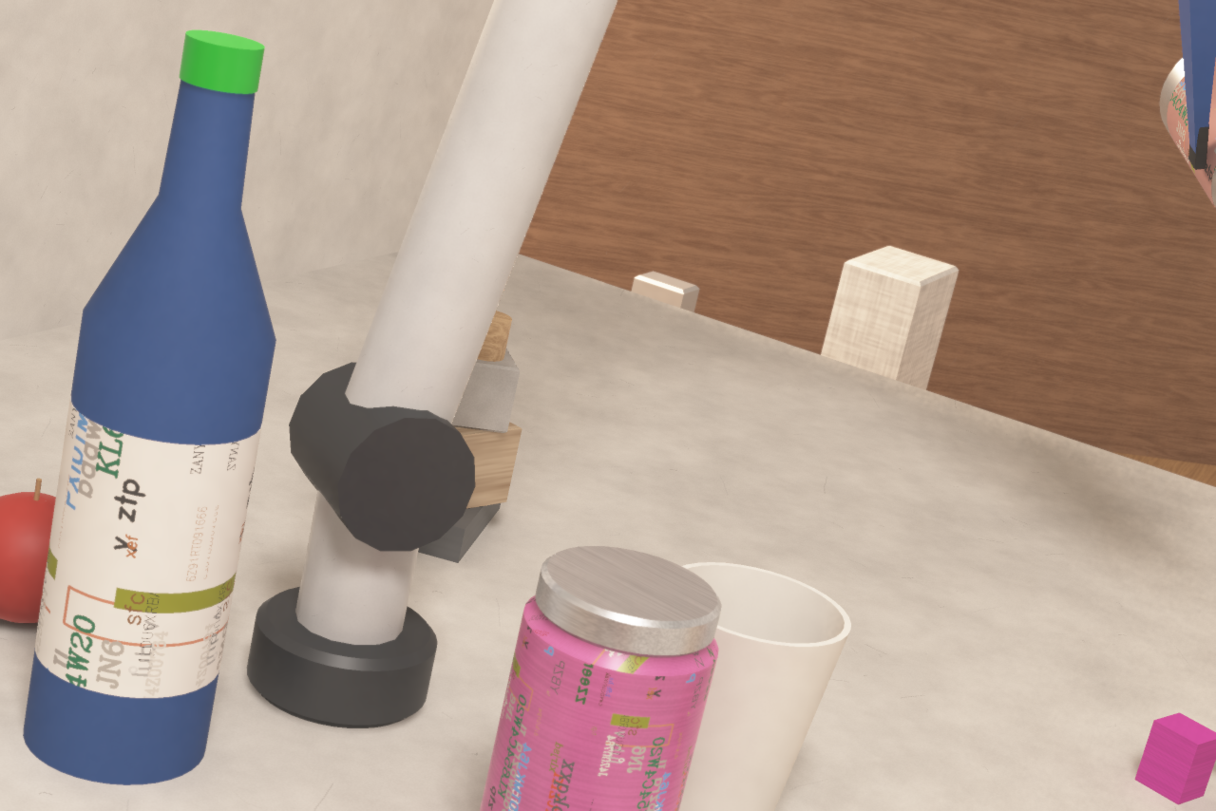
I'd like the distance from the camera to the block seen at (1178,758). Give it in centimetres. Just the number.
103.6
Give the 3D distance separating the block seen at (1178,758) and the bottle seen at (159,456). Give it in centimetres. Just the number.
54.1
Give the depth of the bottle seen at (159,456) relative to the camera. Give it in centimetres. Just the number.
79.6
What distance is the spot at pixel (510,637) from the camera at? Give it in centimetres. Just the number.
105.7
Which is the more distant of the cup seen at (761,685) and the spot at pixel (498,500)?
spot at pixel (498,500)
How far into the scene is the spot at pixel (949,644), counting from the camera? Give it in centimetres. Just the number.
117.6
